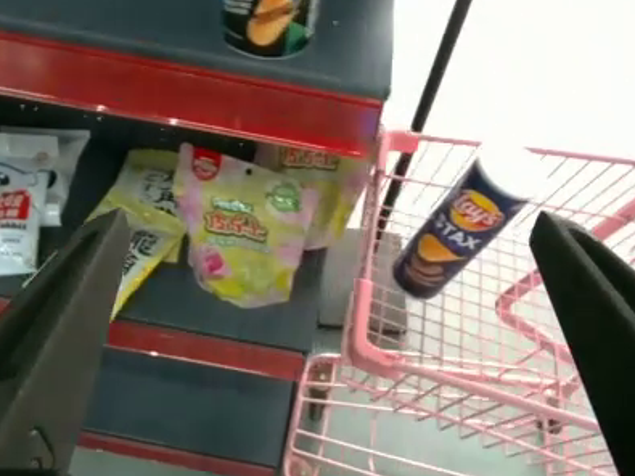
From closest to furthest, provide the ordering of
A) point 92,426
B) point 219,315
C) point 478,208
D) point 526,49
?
1. point 478,208
2. point 219,315
3. point 92,426
4. point 526,49

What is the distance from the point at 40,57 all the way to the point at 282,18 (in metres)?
0.160

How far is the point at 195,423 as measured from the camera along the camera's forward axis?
0.997 meters

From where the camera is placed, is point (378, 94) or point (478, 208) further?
point (478, 208)

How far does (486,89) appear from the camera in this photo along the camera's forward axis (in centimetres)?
206.3

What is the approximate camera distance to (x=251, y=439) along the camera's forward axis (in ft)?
3.268

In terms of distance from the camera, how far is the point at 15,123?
32.30 inches

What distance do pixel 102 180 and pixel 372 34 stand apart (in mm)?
563

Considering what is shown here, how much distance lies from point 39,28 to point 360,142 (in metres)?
0.222

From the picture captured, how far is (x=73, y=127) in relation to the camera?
819 mm

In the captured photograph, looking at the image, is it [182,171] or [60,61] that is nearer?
[60,61]

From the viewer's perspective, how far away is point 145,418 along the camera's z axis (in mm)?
989

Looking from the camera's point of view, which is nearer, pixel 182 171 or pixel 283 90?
pixel 283 90

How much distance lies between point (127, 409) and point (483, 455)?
77.0cm

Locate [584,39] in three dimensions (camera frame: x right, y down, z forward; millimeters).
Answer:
(1136, -849, 2337)

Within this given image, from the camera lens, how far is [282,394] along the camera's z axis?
1.047 m

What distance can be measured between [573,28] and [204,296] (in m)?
2.306

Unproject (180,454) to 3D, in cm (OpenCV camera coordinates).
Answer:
(-26.1, 41.2, 97.8)

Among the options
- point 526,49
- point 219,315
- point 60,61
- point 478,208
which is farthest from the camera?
point 526,49

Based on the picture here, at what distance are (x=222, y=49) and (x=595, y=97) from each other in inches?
85.29

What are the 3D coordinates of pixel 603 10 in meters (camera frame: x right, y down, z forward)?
(1.289, -1.029, 2.478)

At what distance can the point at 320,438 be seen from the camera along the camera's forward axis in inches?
39.65

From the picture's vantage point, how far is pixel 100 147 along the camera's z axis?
2.729 ft
